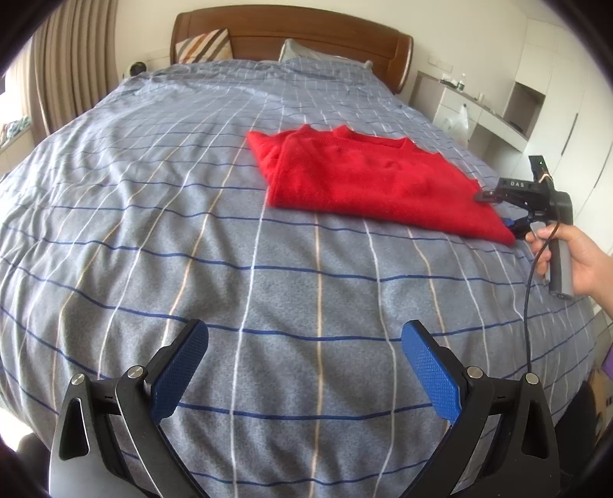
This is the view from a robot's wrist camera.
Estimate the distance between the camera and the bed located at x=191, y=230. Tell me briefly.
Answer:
The bed located at x=191, y=230 sits about 18.4 centimeters away.
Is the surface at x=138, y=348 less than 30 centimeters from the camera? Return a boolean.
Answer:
true
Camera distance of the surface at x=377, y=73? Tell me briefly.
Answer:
Its depth is about 132.2 centimeters.
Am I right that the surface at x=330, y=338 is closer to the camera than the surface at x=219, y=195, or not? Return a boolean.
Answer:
true
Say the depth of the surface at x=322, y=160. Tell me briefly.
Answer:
26.5 centimeters or so.
